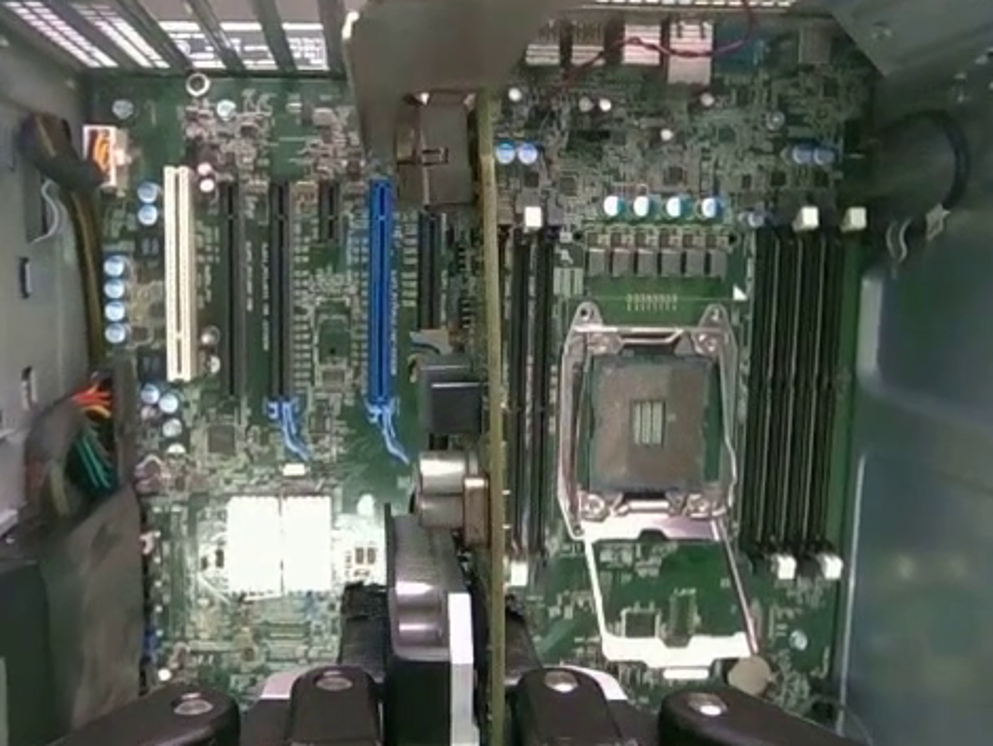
Is the CPU socket wider than a width of 100 mm? Reply YES or NO. NO
To sit in the horizontal centre of the image, should the motherboard @ (679, 199) move right or left? left
Which way does the motherboard @ (679, 199) have to go in the picture to reach the CPU socket? Up or down? down
